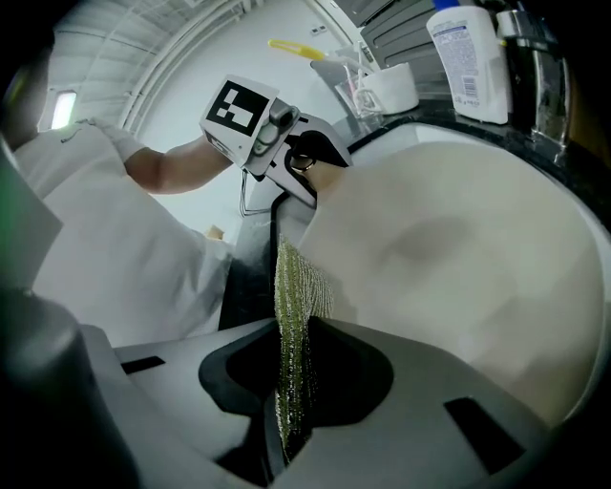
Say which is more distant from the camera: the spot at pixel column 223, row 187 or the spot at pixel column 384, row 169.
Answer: spot at pixel column 223, row 187
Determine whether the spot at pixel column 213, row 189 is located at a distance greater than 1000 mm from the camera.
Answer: Yes.
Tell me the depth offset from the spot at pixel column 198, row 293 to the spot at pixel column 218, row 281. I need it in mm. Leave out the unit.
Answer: 34
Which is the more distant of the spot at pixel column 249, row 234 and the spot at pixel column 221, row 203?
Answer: spot at pixel column 221, row 203
